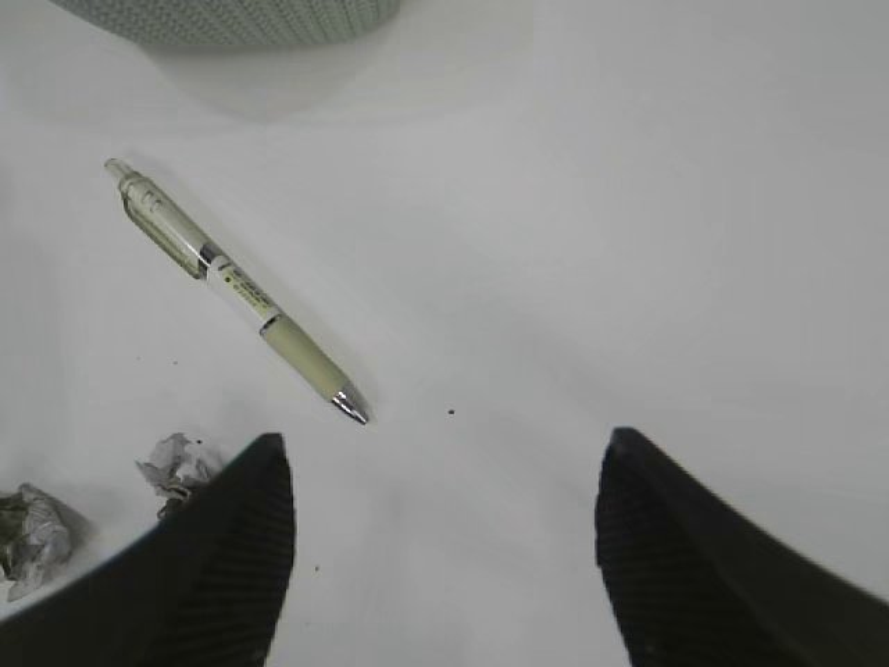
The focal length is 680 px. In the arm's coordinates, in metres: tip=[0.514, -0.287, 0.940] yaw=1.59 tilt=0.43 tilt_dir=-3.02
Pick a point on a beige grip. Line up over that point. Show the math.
Beige grip: pixel (285, 336)
Where the gripper would land: (452, 371)
Error right in the picture ≈ -0.064 m
Error up in the picture ≈ 0.015 m
Picture right, in the arm's axes = (cos(yaw), sin(yaw)) = (cos(1.59), sin(1.59)) = (-0.019, 1.000)
Picture up, in the arm's axes = (-sin(yaw), cos(yaw)) = (-1.000, -0.019)
Move = error right · picture right + error up · picture up = -0.064 · (-0.019, 1.000) + 0.015 · (-1.000, -0.019) = (-0.014, -0.064) m
New position = tip + move = (0.514, -0.287) + (-0.014, -0.064) = (0.500, -0.351) m
Distance to move = √((-0.014)² + (-0.064)²) = 0.066 m
Lined up to begin with (within 0.02 m)? 0.066 ≥ 0.02, so no
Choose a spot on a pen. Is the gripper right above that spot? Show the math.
Pen: pixel (156, 214)
Where the gripper would land: (452, 371)
Error right in the picture ≈ -0.116 m
Error up in the picture ≈ 0.063 m
Picture right, in the arm's axes = (cos(yaw), sin(yaw)) = (cos(1.59), sin(1.59)) = (-0.019, 1.000)
Picture up, in the arm's axes = (-sin(yaw), cos(yaw)) = (-1.000, -0.019)
Move = error right · picture right + error up · picture up = -0.116 · (-0.019, 1.000) + 0.063 · (-1.000, -0.019) = (-0.061, -0.117) m
New position = tip + move = (0.514, -0.287) + (-0.061, -0.117) = (0.453, -0.404) m
Distance to move = √((-0.061)² + (-0.117)²) = 0.132 m
Lined up (within 0.02 m)? 0.132 ≥ 0.02, so no
